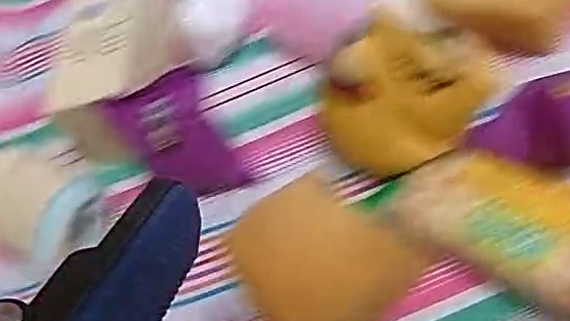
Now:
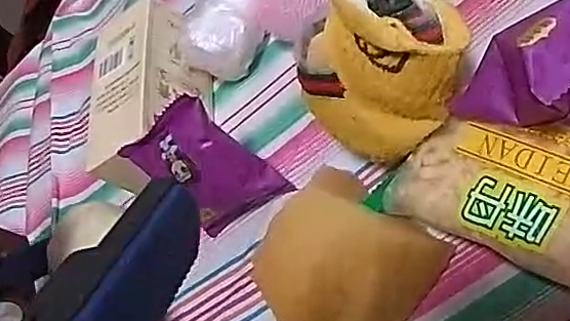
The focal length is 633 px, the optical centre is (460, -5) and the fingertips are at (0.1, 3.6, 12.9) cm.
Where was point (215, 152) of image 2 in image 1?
[201, 130]
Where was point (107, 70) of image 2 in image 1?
[79, 19]
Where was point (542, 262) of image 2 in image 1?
[529, 283]
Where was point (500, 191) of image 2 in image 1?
[500, 216]
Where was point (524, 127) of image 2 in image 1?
[527, 166]
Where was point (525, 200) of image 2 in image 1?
[521, 228]
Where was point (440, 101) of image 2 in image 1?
[460, 128]
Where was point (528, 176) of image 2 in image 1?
[526, 208]
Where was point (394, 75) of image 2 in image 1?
[430, 95]
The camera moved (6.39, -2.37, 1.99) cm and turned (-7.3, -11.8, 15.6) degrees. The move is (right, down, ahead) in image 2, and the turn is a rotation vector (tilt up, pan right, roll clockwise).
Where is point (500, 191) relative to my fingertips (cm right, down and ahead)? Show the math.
Match in image 1: (500, 216)
Lens distortion: small
Without the rotation = (500, 216) rotated by (7.3, 11.8, -15.6) degrees = (678, 101)
Disparity in x = 678 − 500 = 178 px
Pixels from centre = 678 − 460 = 218 px
Depth = (focal length × move right − pixels from centre × move ahead) ÷ disparity = (633 × 6.39 − 218 × 1.99) ÷ 178 = (4044.87 − 433.82) ÷ 178 = 3611.05 ÷ 178 = 20.3 cm
Right of the camera ≈ 1.4 cm
Down from the camera ≈ 6.5 cm
From the fingertips = (right, down, depth) − fingertips = (1.4, 6.5, 20.3) − (0.1, 3.6, 12.9) = (1.3, 2.9, 7.4) cm
Would closing now pinch that exact spot? no
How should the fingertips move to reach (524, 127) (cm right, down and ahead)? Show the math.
Match in image 1: (527, 166)
Lens distortion: small
Without the rotation = (527, 166) rotated by (7.3, 11.8, -15.6) degrees = (694, 46)
Disparity in x = 694 − 524 = 170 px
Pixels from centre = 694 − 460 = 234 px
Depth = (focal length × move right − pixels from centre × move ahead) ÷ disparity = (633 × 6.39 − 234 × 1.99) ÷ 170 = (4044.87 − 465.66) ÷ 170 = 3579.21 ÷ 170 = 21.1 cm
Right of the camera = (x − centre x) × depth ÷ focal length = (524 − 460) × 21.1 ÷ 633 = 2.1 cm
Down from the camera = (y − centre y) × depth ÷ focal length = (127 − (-5)) × 21.1 ÷ 633 = 4.4 cm
From the fingertips = (right, down, depth) − fingertips = (2.1, 4.4, 21.1) − (0.1, 3.6, 12.9) = (2.0, 0.8, 8.2) cm
Would closing now pinch that exact spot? no
